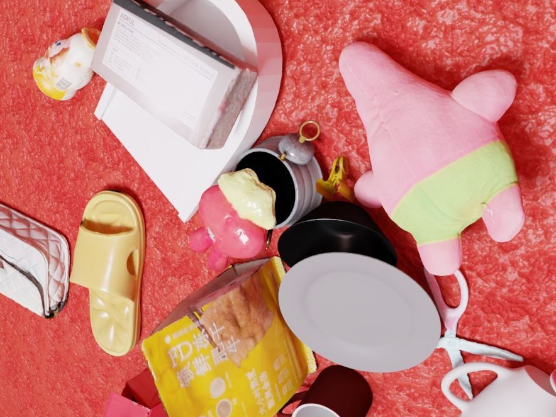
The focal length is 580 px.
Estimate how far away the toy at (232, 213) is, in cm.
63.5
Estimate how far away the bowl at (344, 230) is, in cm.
61.6
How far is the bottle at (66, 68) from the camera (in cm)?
72.5
